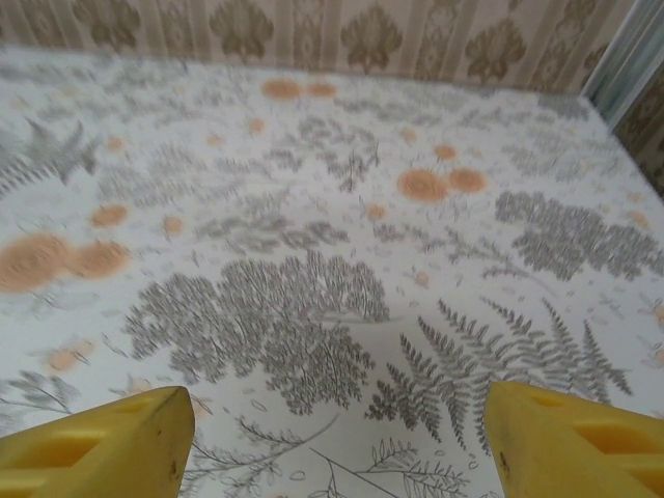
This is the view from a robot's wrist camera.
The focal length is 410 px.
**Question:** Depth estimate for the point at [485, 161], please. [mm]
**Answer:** 363 mm

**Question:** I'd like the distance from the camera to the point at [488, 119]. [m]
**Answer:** 0.409 m

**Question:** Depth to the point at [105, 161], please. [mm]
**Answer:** 317 mm

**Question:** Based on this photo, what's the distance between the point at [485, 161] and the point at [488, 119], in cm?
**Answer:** 7.2 cm

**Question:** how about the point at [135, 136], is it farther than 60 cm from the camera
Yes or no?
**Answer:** No

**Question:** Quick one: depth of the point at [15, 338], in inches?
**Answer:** 8.7 in

